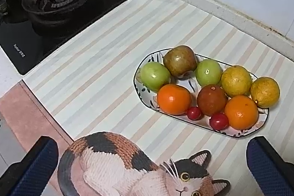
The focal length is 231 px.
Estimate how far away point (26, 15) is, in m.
0.65
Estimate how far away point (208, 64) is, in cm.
44.0
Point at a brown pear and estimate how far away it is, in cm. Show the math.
Pixel: (179, 60)
Endpoints: (171, 49), (191, 74)
Span in the image = sqrt((191 - 171)^2 + (74 - 49)^2) = 32 px
Real span: about 6.3 cm
Distance from the camera = focal length * real span / span in the image = 231 * 6.3 / 32 = 45.5 cm
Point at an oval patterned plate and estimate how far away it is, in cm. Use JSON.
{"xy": [144, 95], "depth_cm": 44.5}
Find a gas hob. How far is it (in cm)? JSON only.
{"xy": [52, 11], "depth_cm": 61.0}
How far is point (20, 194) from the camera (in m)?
0.07
